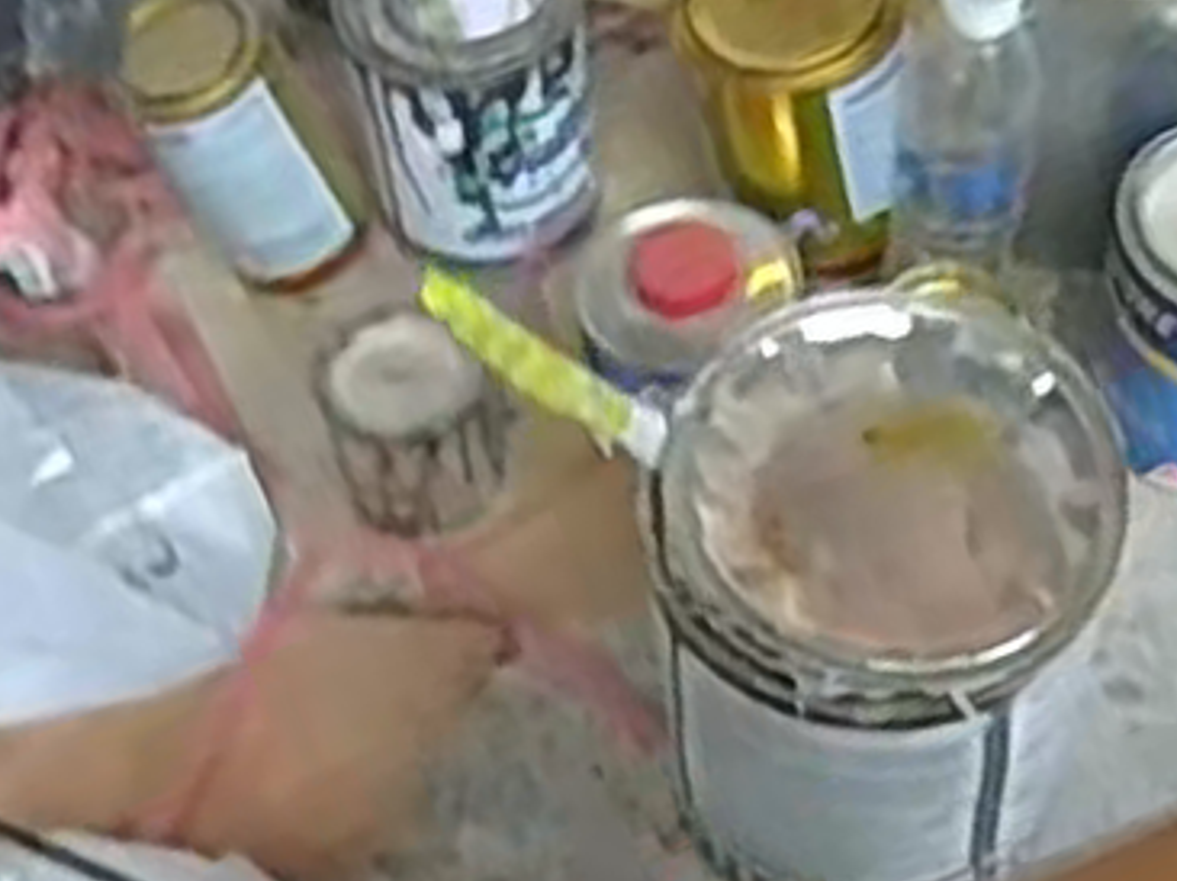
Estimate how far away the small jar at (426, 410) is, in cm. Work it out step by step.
Edges: (413, 307), (413, 542)
Actual size ≈ 10.2 cm
Size in pixels = 542 − 307 = 235 px
Focal length ≈ 2110 px
Depth = focal length × actual size ÷ size in pixels = 2110 × 10.2 ÷ 235 = 91.6 cm
